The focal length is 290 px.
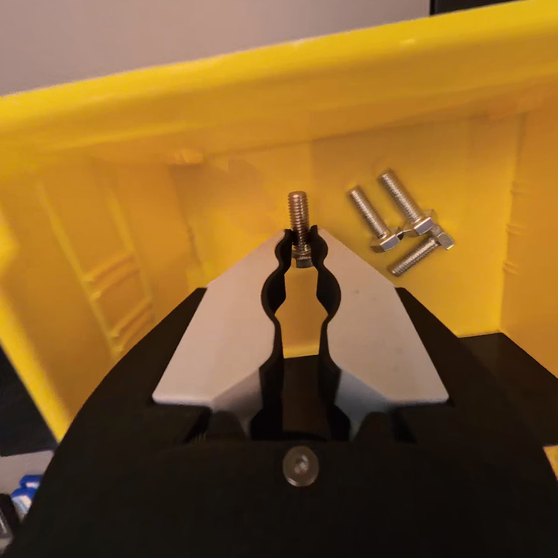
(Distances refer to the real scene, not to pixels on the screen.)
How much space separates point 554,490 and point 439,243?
12.3cm

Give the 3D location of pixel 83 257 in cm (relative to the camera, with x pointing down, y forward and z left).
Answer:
(-0.8, 10.7, 6.6)

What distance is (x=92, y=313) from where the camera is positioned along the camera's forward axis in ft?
0.361

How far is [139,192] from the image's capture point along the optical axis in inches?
5.34

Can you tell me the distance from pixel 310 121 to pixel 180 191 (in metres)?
0.092

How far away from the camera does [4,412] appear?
0.276 m

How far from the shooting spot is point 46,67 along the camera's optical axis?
15.2cm

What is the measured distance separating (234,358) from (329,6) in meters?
0.159

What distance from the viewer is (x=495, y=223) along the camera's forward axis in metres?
0.154

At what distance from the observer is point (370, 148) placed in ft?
0.482

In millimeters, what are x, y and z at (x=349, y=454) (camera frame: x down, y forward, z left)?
(30, 51, -13)

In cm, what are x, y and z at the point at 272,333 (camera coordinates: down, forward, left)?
(1.4, 8.0, 0.1)

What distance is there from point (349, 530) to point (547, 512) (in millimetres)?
33

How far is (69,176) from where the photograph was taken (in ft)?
0.338

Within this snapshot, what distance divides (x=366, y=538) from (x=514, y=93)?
137mm

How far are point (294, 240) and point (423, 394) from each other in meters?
0.093

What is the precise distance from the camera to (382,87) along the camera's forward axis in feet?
0.233

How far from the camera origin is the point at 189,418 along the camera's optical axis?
0.063 metres
